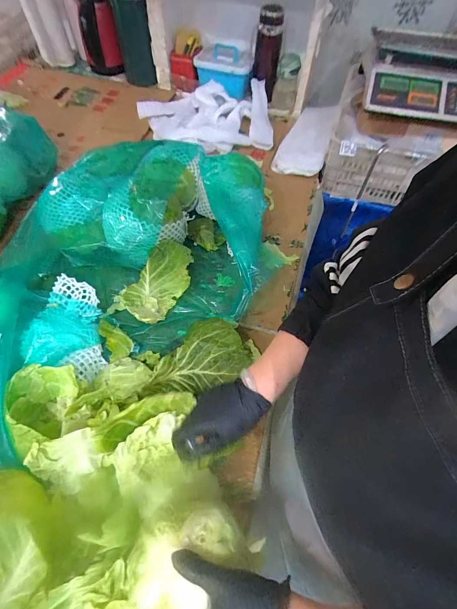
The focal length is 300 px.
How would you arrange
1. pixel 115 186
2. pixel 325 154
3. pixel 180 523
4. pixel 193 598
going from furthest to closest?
pixel 325 154
pixel 115 186
pixel 180 523
pixel 193 598

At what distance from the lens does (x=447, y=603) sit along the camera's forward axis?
0.19 m

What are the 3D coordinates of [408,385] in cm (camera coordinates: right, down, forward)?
(12.6, 5.7, 21.2)

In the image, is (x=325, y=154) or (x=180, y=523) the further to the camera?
(x=325, y=154)

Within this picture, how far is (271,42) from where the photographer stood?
0.97 metres

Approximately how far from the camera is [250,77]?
1.04 meters

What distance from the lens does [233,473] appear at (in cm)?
48.8

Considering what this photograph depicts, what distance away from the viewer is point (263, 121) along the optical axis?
1061 millimetres

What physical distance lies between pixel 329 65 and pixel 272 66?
21.4cm

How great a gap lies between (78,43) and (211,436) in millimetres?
1557

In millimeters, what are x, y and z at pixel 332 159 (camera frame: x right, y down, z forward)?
(301, -421, 877)

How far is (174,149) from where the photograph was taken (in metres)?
0.70

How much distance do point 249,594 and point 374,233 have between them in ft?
1.34

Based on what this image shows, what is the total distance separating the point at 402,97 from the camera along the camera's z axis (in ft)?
2.42

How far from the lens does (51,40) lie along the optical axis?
1127 mm

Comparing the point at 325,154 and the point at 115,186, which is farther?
the point at 325,154

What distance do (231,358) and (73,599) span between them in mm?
389

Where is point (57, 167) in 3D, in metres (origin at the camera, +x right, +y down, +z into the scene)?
(-0.500, -0.401, 0.884)

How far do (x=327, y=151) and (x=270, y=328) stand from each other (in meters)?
0.61

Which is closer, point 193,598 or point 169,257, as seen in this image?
point 193,598

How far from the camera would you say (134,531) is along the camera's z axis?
1.362 feet

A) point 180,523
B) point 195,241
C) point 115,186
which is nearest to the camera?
point 180,523

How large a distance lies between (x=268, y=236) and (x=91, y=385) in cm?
53.3
